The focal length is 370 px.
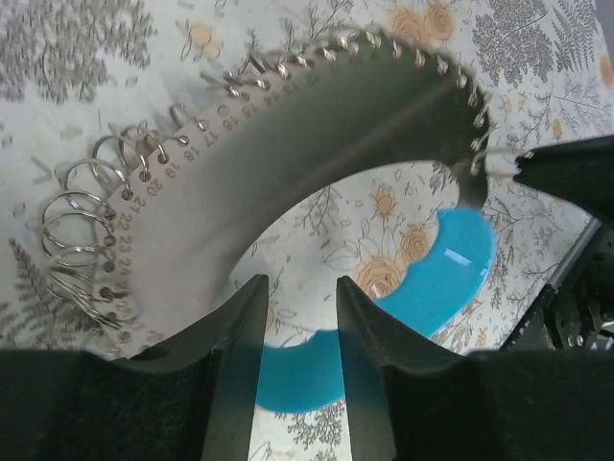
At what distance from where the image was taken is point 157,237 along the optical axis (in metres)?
0.149

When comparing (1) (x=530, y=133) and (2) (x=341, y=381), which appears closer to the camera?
(2) (x=341, y=381)

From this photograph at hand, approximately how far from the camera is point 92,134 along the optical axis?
0.143m

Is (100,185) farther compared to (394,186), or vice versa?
(394,186)

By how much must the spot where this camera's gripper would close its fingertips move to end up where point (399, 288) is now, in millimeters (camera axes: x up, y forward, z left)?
(-2, -5, -39)

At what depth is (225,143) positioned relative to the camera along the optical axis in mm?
145

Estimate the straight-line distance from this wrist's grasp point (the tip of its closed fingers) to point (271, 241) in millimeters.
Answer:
40

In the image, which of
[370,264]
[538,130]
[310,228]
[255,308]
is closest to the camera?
[255,308]

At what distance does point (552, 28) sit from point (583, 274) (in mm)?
251

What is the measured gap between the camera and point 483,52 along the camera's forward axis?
30.3 cm

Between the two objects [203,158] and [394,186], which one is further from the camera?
[394,186]

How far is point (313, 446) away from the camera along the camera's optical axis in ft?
0.619

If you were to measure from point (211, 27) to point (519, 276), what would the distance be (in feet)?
0.958

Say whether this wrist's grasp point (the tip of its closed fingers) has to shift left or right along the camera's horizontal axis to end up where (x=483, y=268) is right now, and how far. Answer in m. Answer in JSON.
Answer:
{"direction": "right", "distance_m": 0.071}

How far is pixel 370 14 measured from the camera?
23.3 cm

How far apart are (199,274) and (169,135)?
0.060 m

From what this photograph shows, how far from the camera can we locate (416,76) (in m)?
0.136

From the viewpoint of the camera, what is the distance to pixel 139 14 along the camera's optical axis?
0.156 meters

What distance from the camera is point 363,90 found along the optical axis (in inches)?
5.42

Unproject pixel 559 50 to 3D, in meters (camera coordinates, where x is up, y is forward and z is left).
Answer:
(0.193, 0.385, -0.261)

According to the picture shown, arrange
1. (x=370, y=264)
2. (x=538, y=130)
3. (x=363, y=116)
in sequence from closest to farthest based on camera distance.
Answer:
(x=363, y=116) → (x=370, y=264) → (x=538, y=130)

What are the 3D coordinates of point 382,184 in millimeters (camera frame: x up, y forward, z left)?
(31, 228, -44)

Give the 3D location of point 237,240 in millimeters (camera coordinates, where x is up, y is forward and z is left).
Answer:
(-2, 161, 31)

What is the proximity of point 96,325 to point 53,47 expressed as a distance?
10.5 centimetres

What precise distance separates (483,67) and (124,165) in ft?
0.937

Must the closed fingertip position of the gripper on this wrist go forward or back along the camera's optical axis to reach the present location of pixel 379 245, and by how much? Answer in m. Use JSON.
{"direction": "forward", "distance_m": 0.074}

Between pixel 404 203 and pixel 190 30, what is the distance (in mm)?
152
